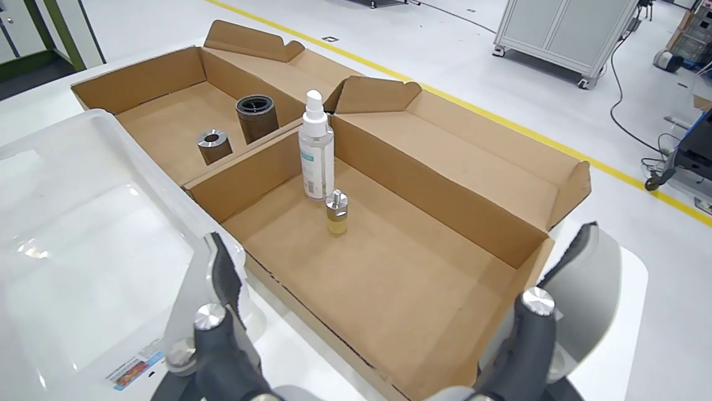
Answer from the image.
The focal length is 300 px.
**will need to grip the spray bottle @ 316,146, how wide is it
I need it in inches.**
Best guess: 1.5 in.

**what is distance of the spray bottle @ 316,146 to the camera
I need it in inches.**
13.1 in.

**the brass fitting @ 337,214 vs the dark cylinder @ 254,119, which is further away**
The dark cylinder is further.

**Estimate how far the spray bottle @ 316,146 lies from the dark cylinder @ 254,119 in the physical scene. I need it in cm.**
Looks like 13.0 cm.

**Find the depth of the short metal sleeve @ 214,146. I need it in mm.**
About 373 mm from the camera.

